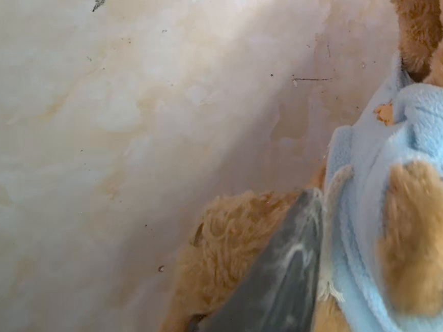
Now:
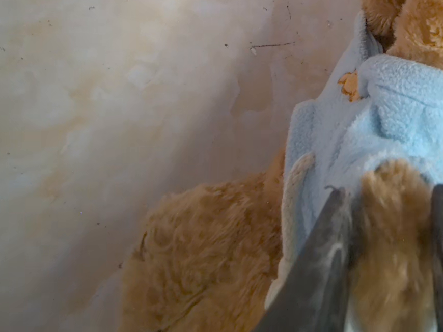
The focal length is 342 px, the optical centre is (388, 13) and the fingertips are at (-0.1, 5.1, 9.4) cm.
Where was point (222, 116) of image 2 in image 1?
[262, 139]
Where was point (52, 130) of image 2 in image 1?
[119, 134]
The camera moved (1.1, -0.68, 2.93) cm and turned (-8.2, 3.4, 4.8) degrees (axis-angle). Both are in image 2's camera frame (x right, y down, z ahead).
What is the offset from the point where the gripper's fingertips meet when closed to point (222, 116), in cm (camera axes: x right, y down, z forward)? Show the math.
Match in image 1: (262, 139)
Lens distortion: small
Without the rotation = (262, 139) rotated by (8.2, -3.4, -4.8) degrees = (253, 99)
Parallax in x = 253 - 222 = 31 px
Pixels from centre = 253 - 388 = -135 px
Depth = (focal length · move right - pixels from centre · move ahead) / parallax = (342 · 1.1 - (-135) · 2.93) / 31 = (376.2 - (-395.55)) / 31 = 771.75 / 31 = 24.9 cm
Right of the camera ≈ -12.1 cm
Down from the camera ≈ 7.0 cm
From the fingertips = (right, down, depth) - fingertips = (-12.1, 7.0, 24.9) - (-0.1, 5.1, 9.4) = (-12.0, 1.9, 15.5) cm
Is that point where the fingertips would close? no
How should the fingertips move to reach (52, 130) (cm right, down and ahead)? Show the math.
Match in image 1: (119, 134)
Lens distortion: small
Without the rotation = (119, 134) rotated by (8.2, -3.4, -4.8) degrees = (107, 108)
Parallax in x = 107 - 52 = 55 px
Pixels from centre = 107 - 388 = -281 px
Depth = (focal length · move right - pixels from centre · move ahead) / parallax = (342 · 1.1 - (-281) · 2.93) / 55 = (376.2 - (-823.33)) / 55 = 1199.53 / 55 = 21.8 cm
Right of the camera ≈ -21.5 cm
Down from the camera ≈ 7.0 cm
From the fingertips = (right, down, depth) - fingertips = (-21.5, 7.0, 21.8) - (-0.1, 5.1, 9.4) = (-21.4, 1.9, 12.4) cm
Is that point where the fingertips would close? no
